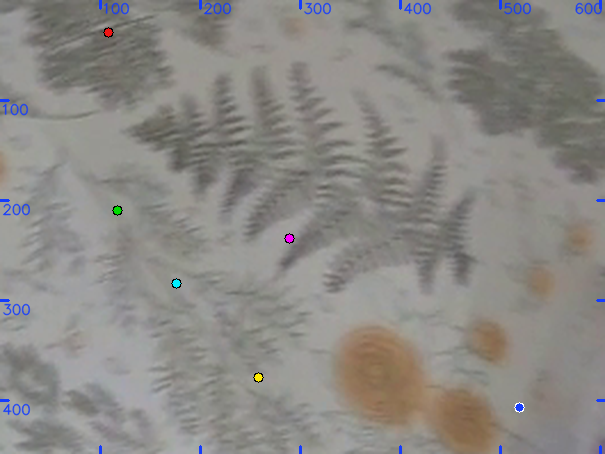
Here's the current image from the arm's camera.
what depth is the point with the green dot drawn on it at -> From the viewpoint of this photo, the point with the green dot drawn on it is 0.334 m away.
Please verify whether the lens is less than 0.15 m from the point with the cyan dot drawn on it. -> No.
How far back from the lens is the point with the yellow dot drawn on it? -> The point with the yellow dot drawn on it lies at roughly 0.333 m from the camera.
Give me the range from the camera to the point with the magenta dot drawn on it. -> Seen from the camera, the point with the magenta dot drawn on it lies at a depth of 0.363 m.
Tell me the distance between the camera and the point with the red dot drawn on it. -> From the lens, the point with the red dot drawn on it is about 0.363 m away.
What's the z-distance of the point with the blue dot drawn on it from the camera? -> Looking through the camera, the point with the blue dot drawn on it is about 0.381 m away.
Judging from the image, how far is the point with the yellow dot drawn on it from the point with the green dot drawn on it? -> The real-world distance between the point with the yellow dot drawn on it and the point with the green dot drawn on it is approximately 0.083 m.
